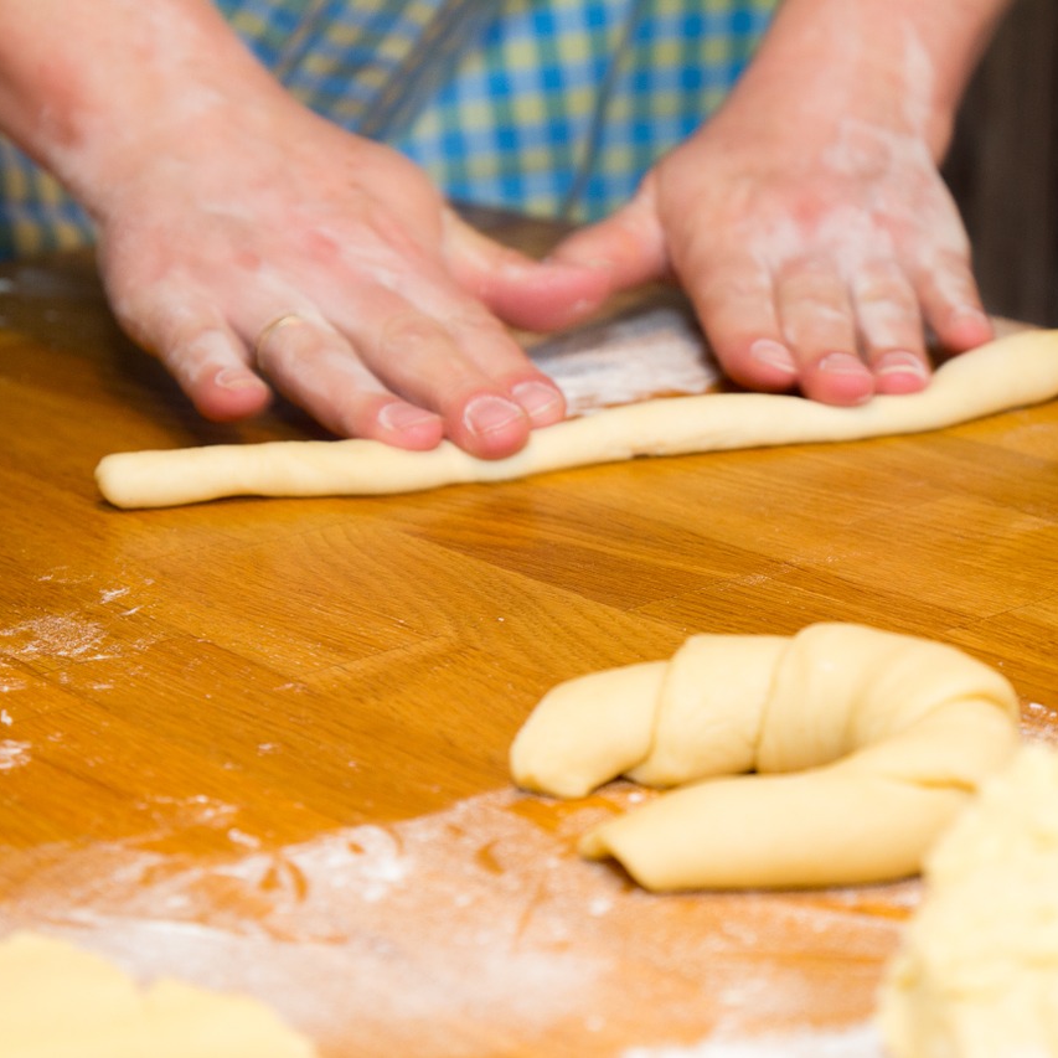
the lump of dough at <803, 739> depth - 30 inches.
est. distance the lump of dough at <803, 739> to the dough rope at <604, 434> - 10 inches.
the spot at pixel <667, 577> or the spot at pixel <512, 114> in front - The spot at pixel <667, 577>.
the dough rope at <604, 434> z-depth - 38 inches.
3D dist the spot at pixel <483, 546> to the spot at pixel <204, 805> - 7 inches.
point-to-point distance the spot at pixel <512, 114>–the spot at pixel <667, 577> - 23 inches.
